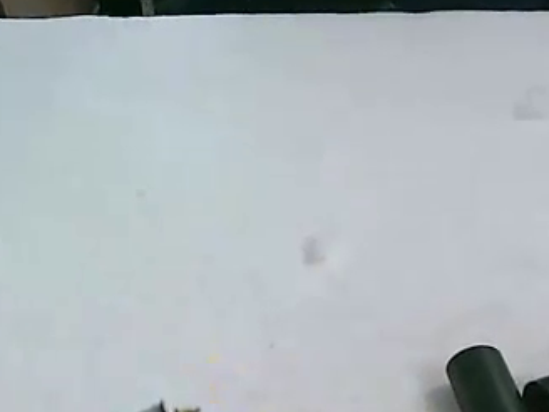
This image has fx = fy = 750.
how far away is point column 221, row 176 from the camera in this shot
Round it. -> Its depth is about 0.33 m.
Can you tell me which is farther away, point column 305, row 270 or point column 153, row 82? -> It would be point column 153, row 82.
Can you tell how far point column 196, row 260 is from the camera? Round it. -> About 0.29 m.
